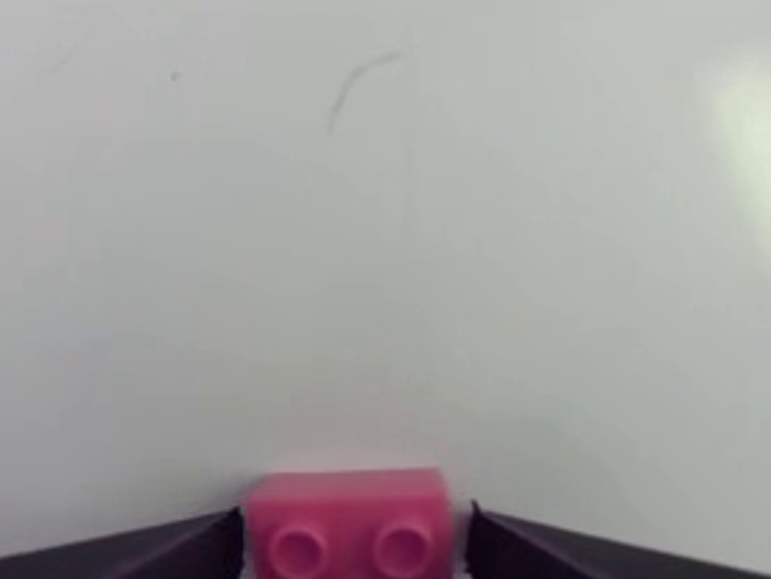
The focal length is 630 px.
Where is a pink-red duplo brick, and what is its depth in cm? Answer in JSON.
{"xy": [356, 569], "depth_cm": 9.2}
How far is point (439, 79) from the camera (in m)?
0.111
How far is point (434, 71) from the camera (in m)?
0.111
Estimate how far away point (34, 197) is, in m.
0.116
